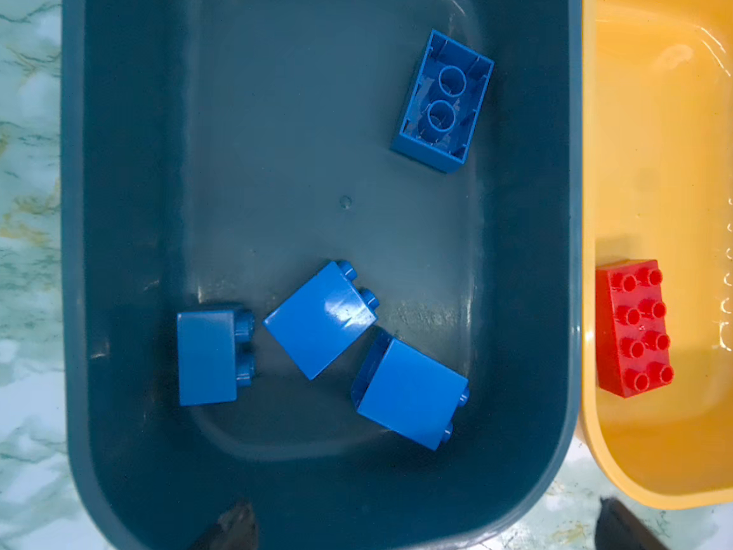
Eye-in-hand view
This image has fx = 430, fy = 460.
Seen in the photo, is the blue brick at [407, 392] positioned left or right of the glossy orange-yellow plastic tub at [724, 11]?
Left.
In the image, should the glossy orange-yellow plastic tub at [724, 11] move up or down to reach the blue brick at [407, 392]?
Down.
